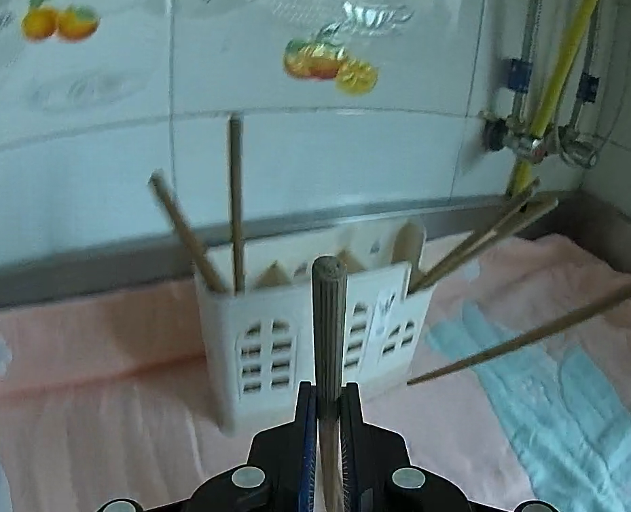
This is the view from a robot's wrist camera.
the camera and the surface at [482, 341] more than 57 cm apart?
No

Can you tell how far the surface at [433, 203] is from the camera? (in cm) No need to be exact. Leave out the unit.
49

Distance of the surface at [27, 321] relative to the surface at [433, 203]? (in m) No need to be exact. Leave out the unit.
0.46

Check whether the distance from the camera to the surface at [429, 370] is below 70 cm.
Yes

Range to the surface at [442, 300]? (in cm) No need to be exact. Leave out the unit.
51

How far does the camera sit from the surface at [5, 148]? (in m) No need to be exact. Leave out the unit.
0.27

